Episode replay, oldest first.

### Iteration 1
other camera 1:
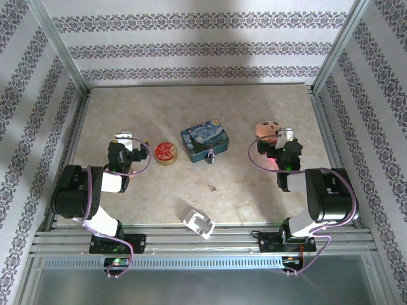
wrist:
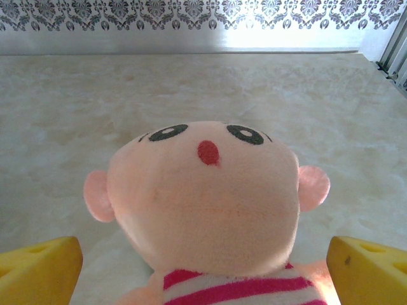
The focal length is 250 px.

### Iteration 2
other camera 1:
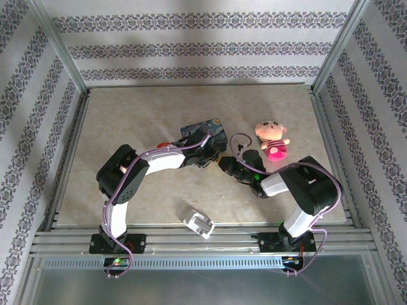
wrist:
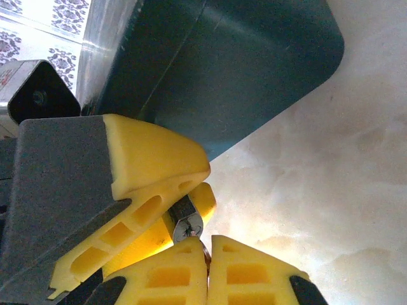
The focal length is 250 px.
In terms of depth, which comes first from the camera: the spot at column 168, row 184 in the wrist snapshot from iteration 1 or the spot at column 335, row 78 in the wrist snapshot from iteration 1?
That's the spot at column 168, row 184 in the wrist snapshot from iteration 1.

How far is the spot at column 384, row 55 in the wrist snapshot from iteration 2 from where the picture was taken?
Somewhere near 8.8 centimeters.

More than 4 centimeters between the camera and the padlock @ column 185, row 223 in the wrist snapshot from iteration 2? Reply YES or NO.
YES

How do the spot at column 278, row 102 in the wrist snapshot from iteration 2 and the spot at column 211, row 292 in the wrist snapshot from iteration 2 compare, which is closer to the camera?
The spot at column 211, row 292 in the wrist snapshot from iteration 2 is closer.

